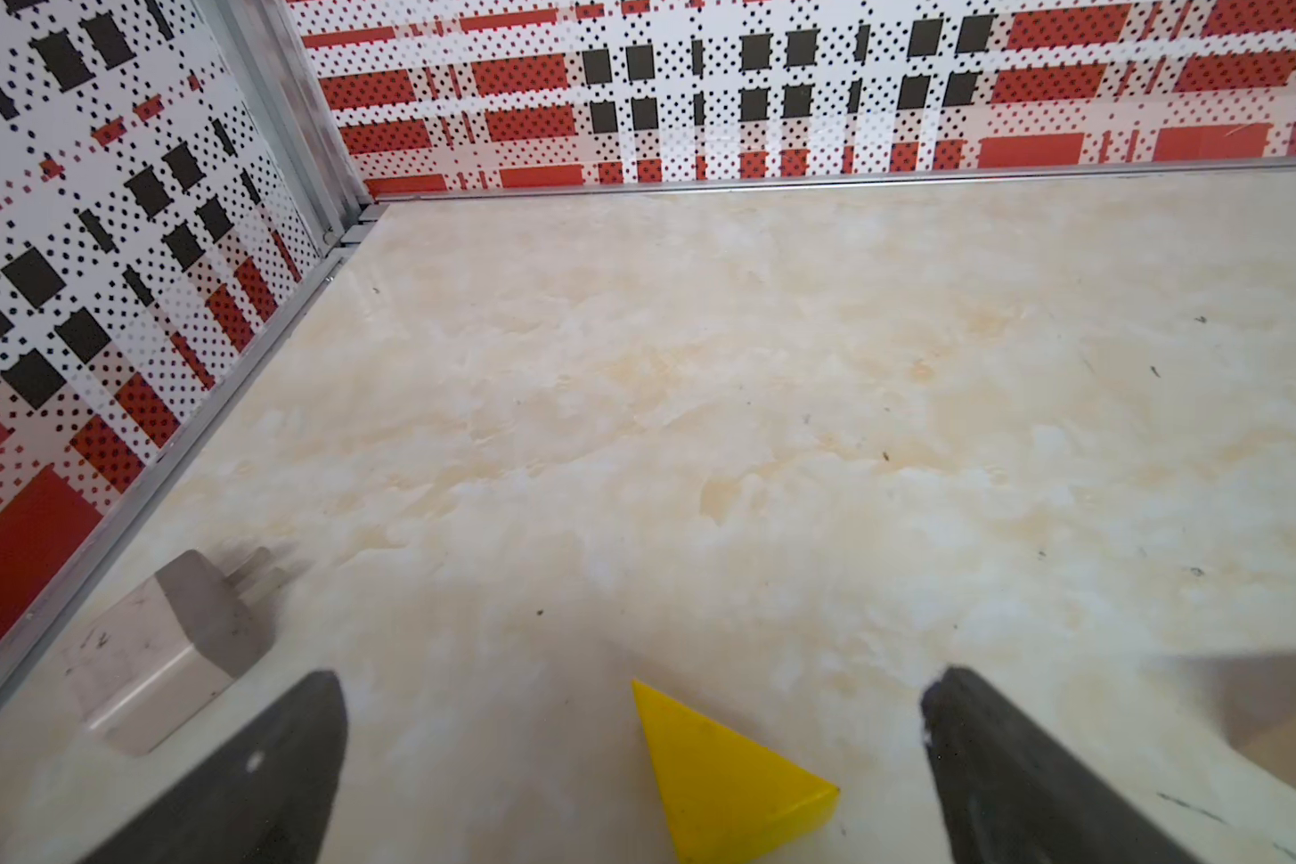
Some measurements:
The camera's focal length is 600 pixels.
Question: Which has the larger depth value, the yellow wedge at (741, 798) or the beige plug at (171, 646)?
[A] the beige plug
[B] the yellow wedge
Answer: A

